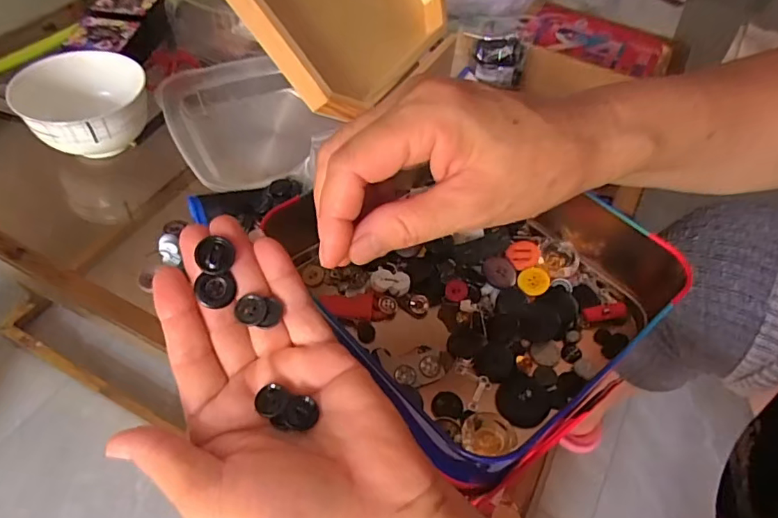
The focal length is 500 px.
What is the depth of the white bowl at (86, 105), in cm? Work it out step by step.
Opposite edges: (6, 102), (149, 102)
True size ≈ 14.7 cm
Size in the image = 149 - 6 = 143 px
Depth = focal length * true size / size in the image = 500 * 14.7 / 143 = 51.4 cm
